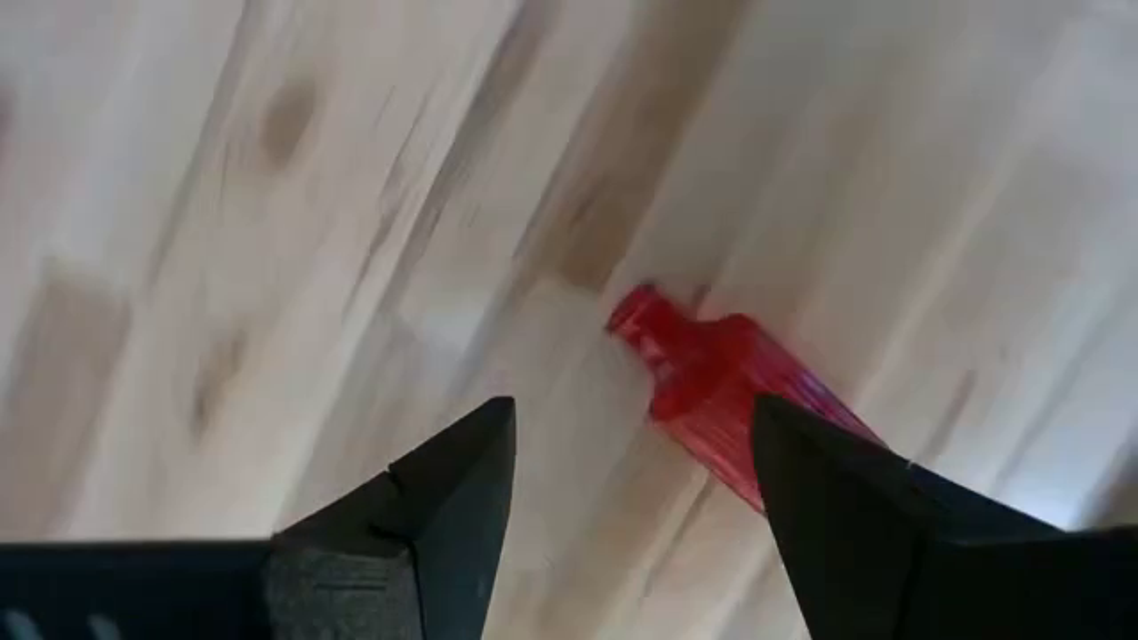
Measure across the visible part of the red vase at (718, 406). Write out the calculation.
True span ≈ 6.2 cm
Edge pixels: (681, 445), (779, 344)
Span in pixels = √((779 − 681)² + (445 − 344)²) = 141 px
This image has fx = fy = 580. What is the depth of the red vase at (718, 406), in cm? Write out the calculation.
Distance = focal length × true span ÷ span in pixels = 580 × 6.2 ÷ 141 = 25.5 cm
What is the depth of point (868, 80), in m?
0.253
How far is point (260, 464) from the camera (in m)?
0.266
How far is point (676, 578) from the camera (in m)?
0.289
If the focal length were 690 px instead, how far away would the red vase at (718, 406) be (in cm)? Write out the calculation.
Distance = focal length × true span ÷ span in pixels = 690 × 6.2 ÷ 141 = 30.3 cm
